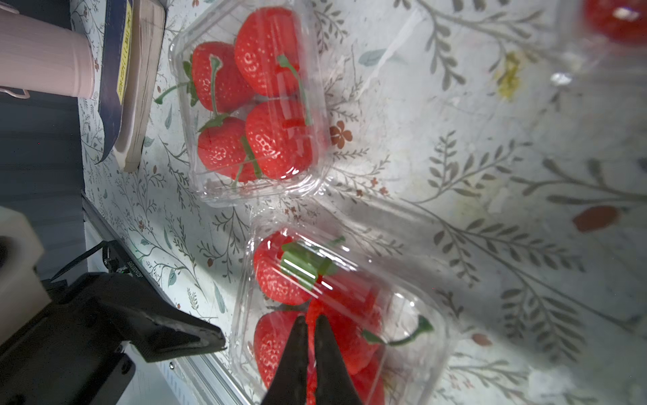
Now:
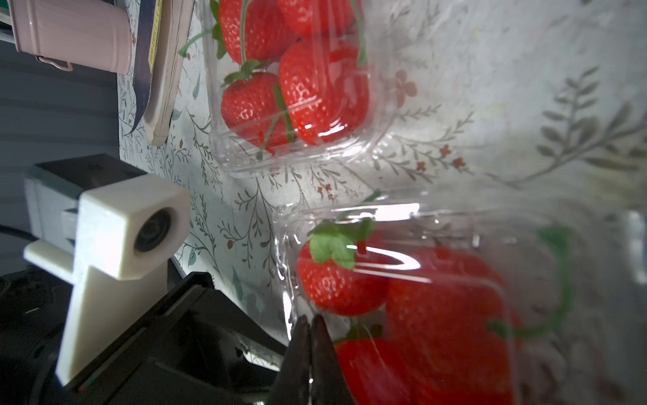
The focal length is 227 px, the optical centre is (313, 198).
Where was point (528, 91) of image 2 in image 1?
[420, 143]
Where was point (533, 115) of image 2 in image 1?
[424, 159]
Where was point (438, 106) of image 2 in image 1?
[367, 149]
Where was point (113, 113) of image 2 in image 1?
[74, 135]
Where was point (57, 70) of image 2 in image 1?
[13, 98]
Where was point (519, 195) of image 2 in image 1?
[421, 213]
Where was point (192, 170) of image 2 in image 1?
[168, 194]
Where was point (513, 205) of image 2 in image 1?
[418, 220]
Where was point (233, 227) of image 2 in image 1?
[212, 247]
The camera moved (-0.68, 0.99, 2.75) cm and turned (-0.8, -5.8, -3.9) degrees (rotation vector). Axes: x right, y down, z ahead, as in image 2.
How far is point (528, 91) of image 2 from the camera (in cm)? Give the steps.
In image 1: (420, 143)
Lens distortion: small, but non-square pixels can throw off triangulation
Estimated depth ≈ 7.2 cm
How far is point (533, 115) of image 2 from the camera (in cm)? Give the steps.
In image 1: (424, 159)
Lens distortion: small
Without the rotation = (424, 159) rotated by (0.8, 5.8, 3.9) degrees = (457, 162)
Shift in x = 457 - 533 = -76 px
Pixels from centre = 457 - 313 = 144 px
Depth = (focal length · move right - pixels from centre · move ahead) / shift = (227 · (-0.68) - 144 · 2.75) / (-76) = (-154.36 - 396) / (-76) = -550.36 / (-76) = 7.2 cm
